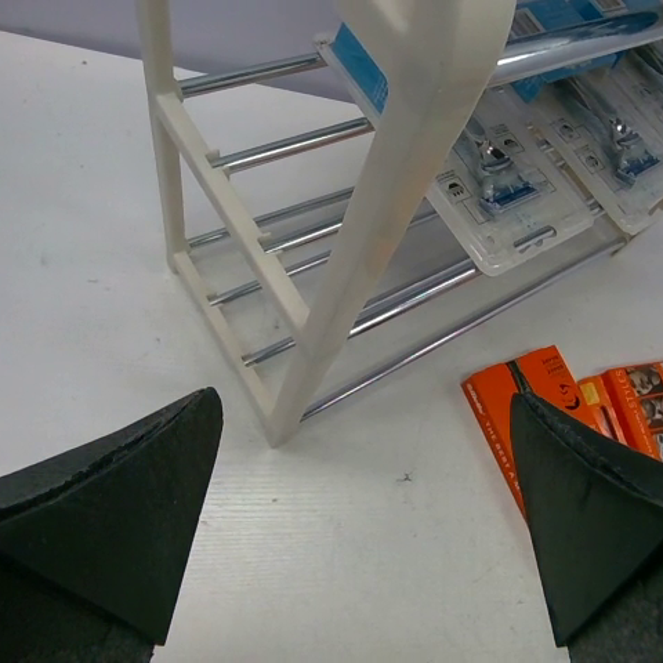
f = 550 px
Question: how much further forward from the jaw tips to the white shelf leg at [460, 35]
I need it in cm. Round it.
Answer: Approximately 4 cm.

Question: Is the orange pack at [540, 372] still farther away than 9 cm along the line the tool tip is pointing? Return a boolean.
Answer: True

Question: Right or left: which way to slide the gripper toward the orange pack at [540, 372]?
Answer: Right.

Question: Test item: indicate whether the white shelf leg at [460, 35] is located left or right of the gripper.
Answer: Right.

